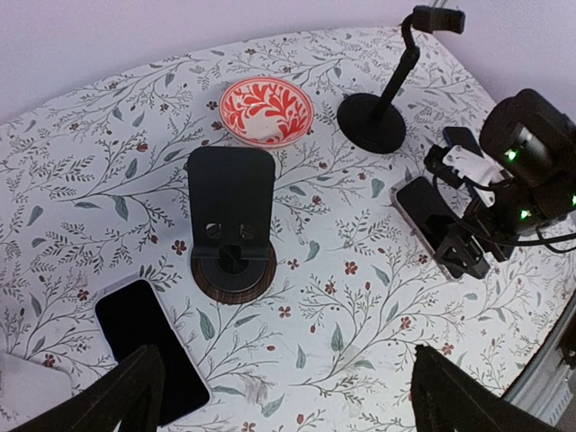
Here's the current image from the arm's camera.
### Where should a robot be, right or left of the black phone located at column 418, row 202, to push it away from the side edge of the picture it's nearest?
right

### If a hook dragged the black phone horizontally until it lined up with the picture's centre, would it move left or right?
left

